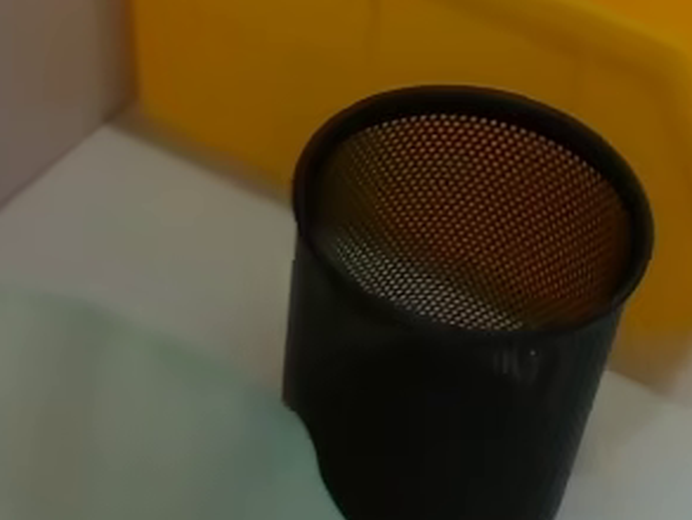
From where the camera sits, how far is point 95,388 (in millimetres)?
356

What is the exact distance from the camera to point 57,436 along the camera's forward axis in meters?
0.36

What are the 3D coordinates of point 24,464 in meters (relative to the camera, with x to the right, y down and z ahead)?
(-0.080, 0.051, 0.362)

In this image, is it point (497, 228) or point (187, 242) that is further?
point (187, 242)

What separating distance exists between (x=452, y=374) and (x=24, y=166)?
20.2cm

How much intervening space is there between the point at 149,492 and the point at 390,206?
95mm

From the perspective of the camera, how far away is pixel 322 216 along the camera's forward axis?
1.135 ft

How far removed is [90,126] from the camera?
482 mm

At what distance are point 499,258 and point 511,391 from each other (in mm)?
75

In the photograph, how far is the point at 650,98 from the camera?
14.27 inches

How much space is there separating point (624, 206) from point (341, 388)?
0.08 m

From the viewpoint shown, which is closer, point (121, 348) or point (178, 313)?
point (121, 348)

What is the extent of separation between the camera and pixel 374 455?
13.26 inches

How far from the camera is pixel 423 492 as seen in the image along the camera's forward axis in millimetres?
342

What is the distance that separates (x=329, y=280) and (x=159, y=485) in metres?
0.08

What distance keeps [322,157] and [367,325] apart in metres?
0.05

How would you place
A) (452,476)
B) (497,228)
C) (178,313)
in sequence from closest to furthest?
1. (452,476)
2. (497,228)
3. (178,313)

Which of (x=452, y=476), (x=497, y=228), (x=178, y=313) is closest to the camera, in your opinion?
(x=452, y=476)

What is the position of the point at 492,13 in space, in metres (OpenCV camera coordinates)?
(0.038, -0.064, 0.373)

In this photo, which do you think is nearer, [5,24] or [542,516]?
[542,516]

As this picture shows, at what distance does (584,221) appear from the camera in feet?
1.16

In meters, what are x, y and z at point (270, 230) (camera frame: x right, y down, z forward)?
(-0.024, -0.010, 0.461)

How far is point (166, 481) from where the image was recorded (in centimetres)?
35.2
